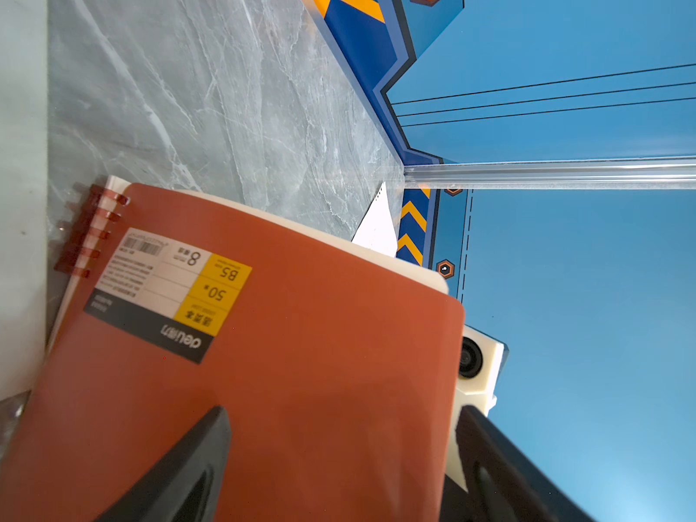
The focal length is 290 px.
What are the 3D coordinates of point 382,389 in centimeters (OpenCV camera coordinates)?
(1.2, 4.1, 9.9)

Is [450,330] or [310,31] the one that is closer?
[450,330]

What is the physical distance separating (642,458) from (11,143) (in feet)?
2.827

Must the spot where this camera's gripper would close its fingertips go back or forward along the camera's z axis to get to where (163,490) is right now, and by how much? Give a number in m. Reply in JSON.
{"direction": "back", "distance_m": 0.034}

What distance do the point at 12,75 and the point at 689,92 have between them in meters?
0.666

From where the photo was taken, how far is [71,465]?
11.1 cm

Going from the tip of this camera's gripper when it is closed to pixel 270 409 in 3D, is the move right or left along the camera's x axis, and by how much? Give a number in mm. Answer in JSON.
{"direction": "left", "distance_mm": 26}

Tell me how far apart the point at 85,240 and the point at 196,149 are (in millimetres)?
87

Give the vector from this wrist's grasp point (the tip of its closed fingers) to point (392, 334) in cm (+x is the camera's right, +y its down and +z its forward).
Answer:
(1.7, -2.5, 1.0)

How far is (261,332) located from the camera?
11.2 cm

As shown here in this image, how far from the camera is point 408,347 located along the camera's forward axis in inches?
4.06

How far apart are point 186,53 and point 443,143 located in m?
0.539

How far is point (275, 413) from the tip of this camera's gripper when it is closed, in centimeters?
2.5

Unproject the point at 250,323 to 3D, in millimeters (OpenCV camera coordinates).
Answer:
(-38, 23, 114)

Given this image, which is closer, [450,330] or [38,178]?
[450,330]

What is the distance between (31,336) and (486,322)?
2.313 feet

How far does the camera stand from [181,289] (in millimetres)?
125

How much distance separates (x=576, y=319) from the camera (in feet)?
1.940

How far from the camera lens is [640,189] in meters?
0.577

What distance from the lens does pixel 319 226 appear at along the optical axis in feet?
1.178

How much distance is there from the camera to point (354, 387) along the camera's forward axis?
100 millimetres

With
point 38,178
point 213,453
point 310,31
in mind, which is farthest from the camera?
point 310,31

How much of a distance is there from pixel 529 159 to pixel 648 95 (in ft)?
0.730

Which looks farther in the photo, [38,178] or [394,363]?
[38,178]

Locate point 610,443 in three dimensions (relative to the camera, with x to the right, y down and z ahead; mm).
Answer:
(483, 315, 545)

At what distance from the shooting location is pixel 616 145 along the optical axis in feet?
1.736

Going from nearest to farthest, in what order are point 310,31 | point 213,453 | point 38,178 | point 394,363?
point 213,453 → point 394,363 → point 38,178 → point 310,31
